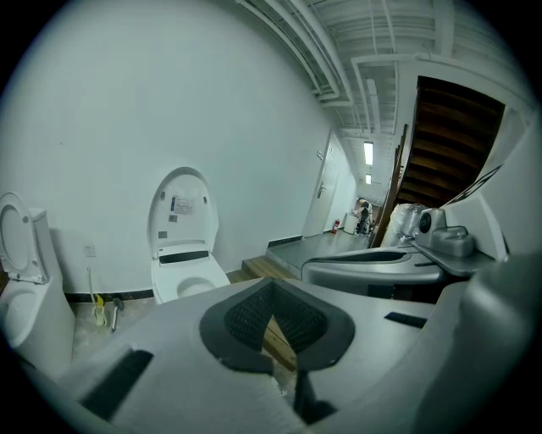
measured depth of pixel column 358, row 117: 1.67 m
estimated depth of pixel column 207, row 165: 0.77 m
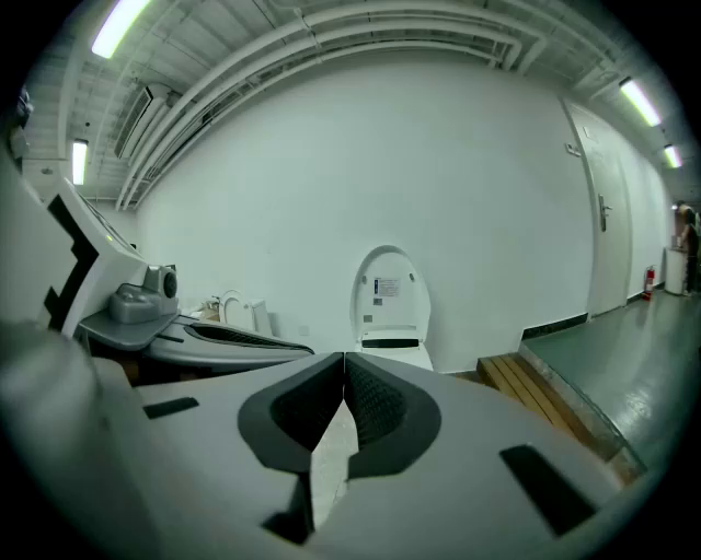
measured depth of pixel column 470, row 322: 0.86 m
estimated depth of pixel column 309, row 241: 1.02 m
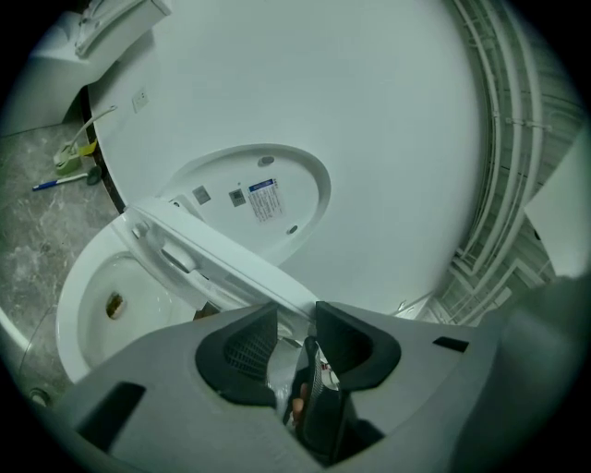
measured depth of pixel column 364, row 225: 0.64 m
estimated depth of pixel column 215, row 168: 0.34 m
